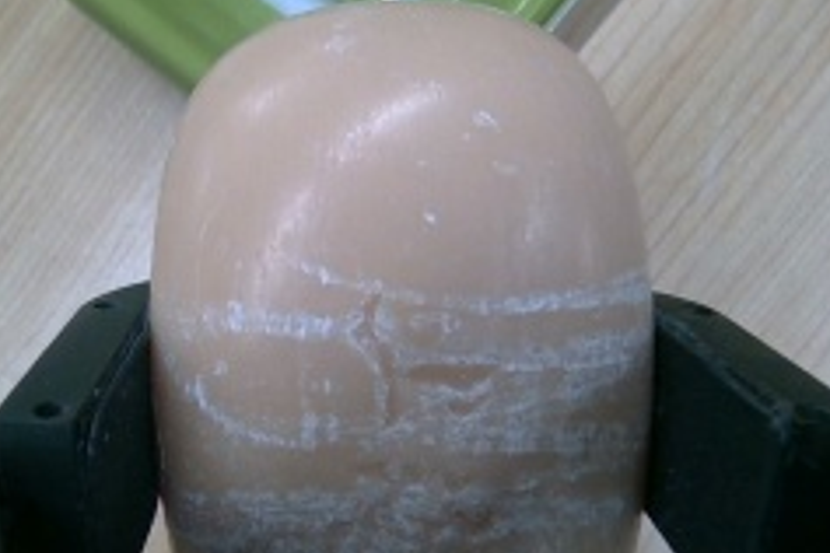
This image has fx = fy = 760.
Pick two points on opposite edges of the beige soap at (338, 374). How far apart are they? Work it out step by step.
Actual span ≈ 4.9 cm
Opposite edges: (155, 374), (649, 374)
Apparent span = 649 - 155 = 494 px
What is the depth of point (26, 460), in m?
0.07
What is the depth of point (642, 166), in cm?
16.4
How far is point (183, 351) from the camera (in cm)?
7.3
